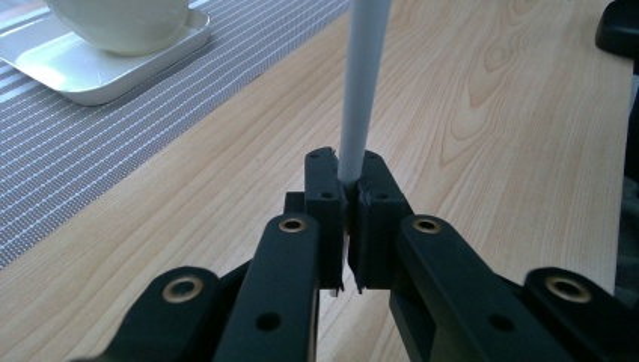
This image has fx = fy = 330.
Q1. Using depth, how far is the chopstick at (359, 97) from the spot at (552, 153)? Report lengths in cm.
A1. 20.8cm.

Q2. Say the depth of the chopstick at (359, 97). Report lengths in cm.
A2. 7.6cm.

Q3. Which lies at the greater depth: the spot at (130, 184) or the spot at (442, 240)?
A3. The spot at (130, 184).

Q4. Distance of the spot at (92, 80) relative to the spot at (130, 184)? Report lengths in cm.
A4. 13.2cm.

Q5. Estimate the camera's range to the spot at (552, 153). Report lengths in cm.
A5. 22.1cm.

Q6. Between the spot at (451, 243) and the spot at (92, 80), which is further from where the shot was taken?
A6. The spot at (92, 80).

